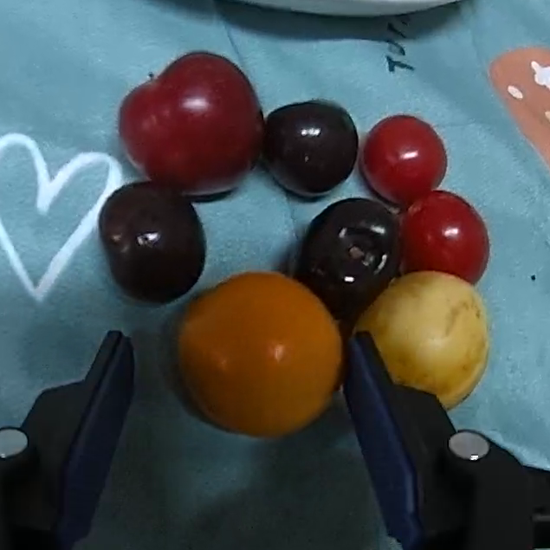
Input: Which side of the yellow fruit seen at (427, 333) is the midpoint between the orange fruit seen at (260, 351) and the yellow fruit seen at (427, 333), left or right?
Output: left
Input: In top-left-origin pixel coordinates, is the y of the yellow fruit seen at (427, 333) minus the y of the red plum seen at (190, 121) negative or positive?
Output: positive
Input: Which vertical rule-of-thirds line is the yellow fruit seen at (427, 333) farther from: left or right?
Output: left
